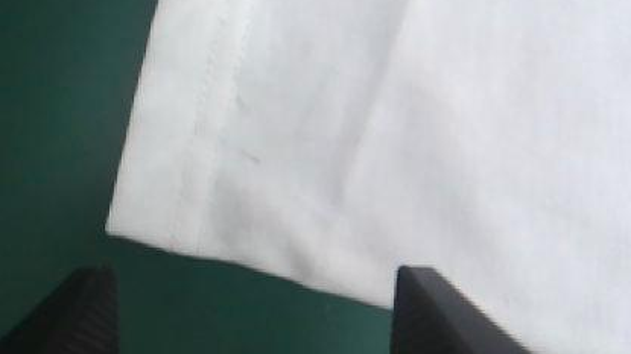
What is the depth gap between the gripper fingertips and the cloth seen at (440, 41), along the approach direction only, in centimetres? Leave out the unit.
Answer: 6
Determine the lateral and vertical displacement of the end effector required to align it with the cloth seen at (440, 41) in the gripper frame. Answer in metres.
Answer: 0.04 right, 0.03 up
